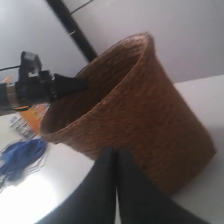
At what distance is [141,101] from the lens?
0.965 ft

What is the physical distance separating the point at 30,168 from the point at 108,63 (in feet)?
1.421

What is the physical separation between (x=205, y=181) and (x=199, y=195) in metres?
0.031

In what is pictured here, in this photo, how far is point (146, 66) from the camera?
0.290m

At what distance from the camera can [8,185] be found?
27.76 inches

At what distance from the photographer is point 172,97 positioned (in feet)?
1.082

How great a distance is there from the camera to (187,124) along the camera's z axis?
1.136 ft

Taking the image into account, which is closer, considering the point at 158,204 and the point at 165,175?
the point at 158,204

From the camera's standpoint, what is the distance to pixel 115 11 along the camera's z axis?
4.211 feet

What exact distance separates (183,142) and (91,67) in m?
0.273

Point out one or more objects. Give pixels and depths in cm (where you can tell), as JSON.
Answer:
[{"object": "basket", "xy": [149, 107], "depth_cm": 30.2}, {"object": "orange packet", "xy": [35, 114]}]

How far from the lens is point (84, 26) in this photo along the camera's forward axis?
143.9 centimetres

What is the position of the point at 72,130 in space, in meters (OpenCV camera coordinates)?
(-0.050, 0.023, 0.287)

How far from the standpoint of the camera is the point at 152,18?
3.981ft

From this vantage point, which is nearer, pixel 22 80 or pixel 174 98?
pixel 174 98

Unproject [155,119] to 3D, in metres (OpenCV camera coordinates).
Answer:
(0.059, 0.010, 0.311)

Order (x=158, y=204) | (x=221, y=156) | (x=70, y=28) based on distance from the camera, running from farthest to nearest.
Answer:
(x=70, y=28) → (x=221, y=156) → (x=158, y=204)

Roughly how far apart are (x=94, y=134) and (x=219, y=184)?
22.5 centimetres
